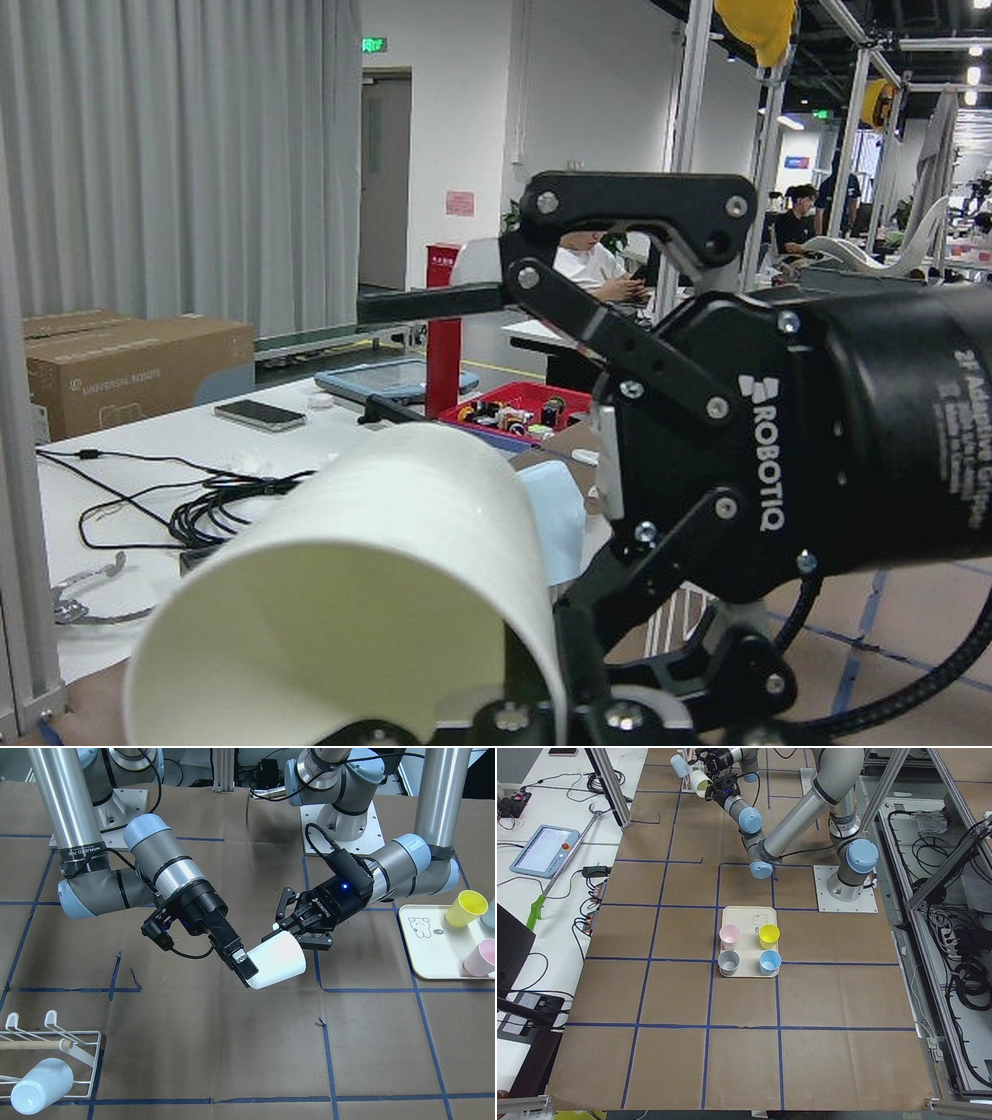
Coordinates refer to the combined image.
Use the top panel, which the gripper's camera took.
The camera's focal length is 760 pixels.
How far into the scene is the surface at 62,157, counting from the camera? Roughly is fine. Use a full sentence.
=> The surface at 62,157 lies at roughly 3.31 m from the camera.
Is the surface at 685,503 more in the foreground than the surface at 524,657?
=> no
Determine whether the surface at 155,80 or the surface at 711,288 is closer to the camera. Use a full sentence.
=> Comparing how far the surface at 155,80 and the surface at 711,288 are from the camera, the nearer is the surface at 711,288.
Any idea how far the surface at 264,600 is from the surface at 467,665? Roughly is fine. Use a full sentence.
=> Going straight from the surface at 264,600 to the surface at 467,665 covers 0.05 m.
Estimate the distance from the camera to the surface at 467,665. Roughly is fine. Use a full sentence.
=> In camera coordinates, the surface at 467,665 has a depth of 0.19 m.
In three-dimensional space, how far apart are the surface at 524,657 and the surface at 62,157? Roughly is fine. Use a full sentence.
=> Going straight from the surface at 524,657 to the surface at 62,157 covers 3.83 m.
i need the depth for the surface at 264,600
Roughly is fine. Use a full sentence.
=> The z-distance from the camera to the surface at 264,600 is 0.17 m.
